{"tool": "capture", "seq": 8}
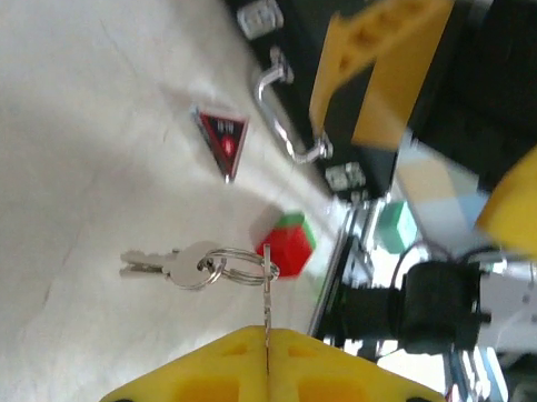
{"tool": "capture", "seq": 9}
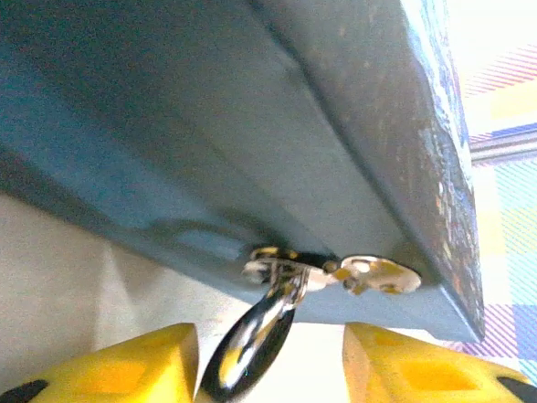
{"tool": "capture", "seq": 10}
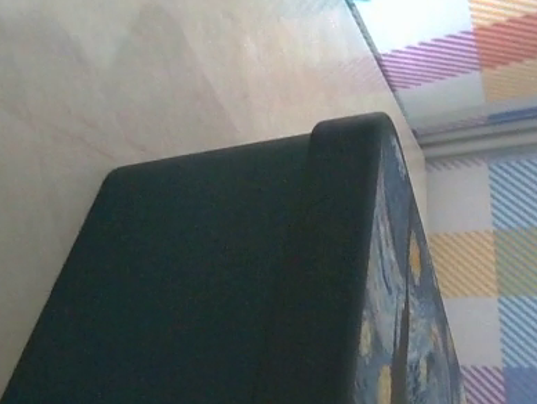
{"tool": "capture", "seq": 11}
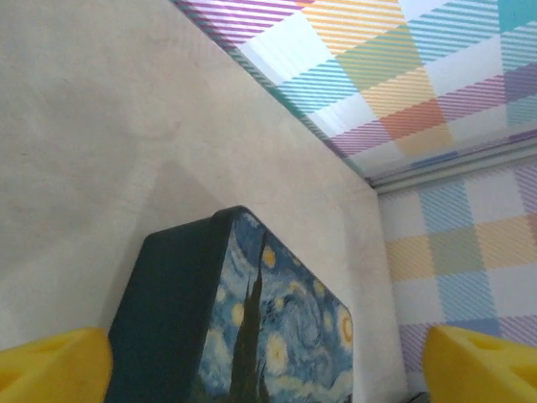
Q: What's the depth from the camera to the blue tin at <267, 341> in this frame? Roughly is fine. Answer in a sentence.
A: The blue tin at <267, 341> has a depth from the camera of 207mm.
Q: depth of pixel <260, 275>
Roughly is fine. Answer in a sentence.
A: Measured from the camera, pixel <260, 275> is 215mm away.
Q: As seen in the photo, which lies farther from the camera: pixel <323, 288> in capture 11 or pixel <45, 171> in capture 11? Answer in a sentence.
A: As for pixel <323, 288> in capture 11 and pixel <45, 171> in capture 11, the farther away is pixel <323, 288> in capture 11.
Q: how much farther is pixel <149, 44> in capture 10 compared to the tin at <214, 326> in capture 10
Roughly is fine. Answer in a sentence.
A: The distance from the camera to pixel <149, 44> in capture 10 exceeds that to the tin at <214, 326> in capture 10 by 75mm.
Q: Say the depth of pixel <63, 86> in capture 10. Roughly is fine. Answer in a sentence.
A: Pixel <63, 86> in capture 10 appears at a camera distance of 136mm.
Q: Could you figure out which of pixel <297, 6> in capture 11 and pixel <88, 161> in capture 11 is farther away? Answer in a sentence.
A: Checking pixel <297, 6> in capture 11 against pixel <88, 161> in capture 11, the farther from the camera turns out to be pixel <297, 6> in capture 11.
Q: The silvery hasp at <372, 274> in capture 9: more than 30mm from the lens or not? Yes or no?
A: yes
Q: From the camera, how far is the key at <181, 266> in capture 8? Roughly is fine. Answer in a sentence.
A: The distance between the lens and the key at <181, 266> in capture 8 is 316mm.
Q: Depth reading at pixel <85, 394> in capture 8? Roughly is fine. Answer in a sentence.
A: In camera coordinates, pixel <85, 394> in capture 8 has a depth of 246mm.
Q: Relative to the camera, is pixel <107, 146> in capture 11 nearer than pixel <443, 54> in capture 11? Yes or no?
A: yes
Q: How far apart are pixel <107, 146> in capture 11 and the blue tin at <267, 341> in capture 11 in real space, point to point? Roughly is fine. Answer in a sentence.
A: The straight-line distance between pixel <107, 146> in capture 11 and the blue tin at <267, 341> in capture 11 is 155mm.
